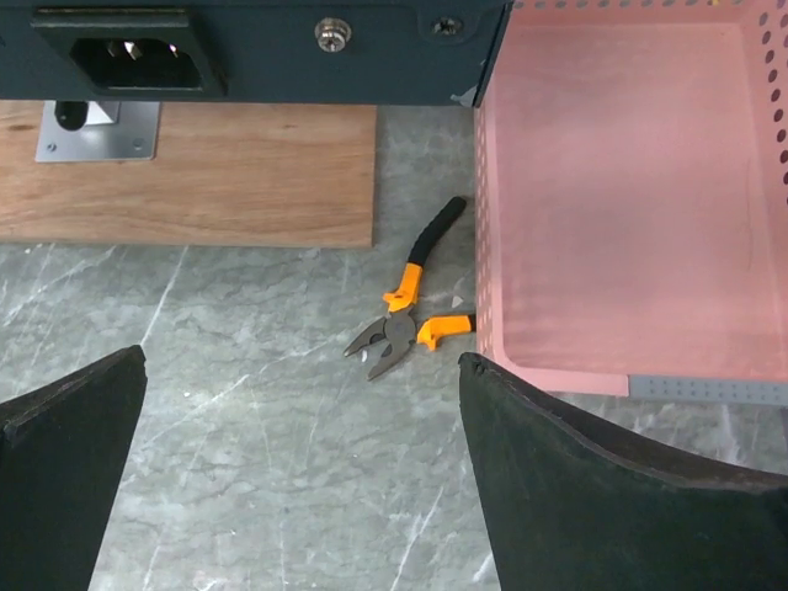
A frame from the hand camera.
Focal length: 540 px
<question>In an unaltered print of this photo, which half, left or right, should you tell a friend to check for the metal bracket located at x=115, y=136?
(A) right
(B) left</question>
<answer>B</answer>
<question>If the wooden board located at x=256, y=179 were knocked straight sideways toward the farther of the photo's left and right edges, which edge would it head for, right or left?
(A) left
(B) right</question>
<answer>B</answer>
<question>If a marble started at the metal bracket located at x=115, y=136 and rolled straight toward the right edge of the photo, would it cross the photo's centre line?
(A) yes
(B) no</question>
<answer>A</answer>
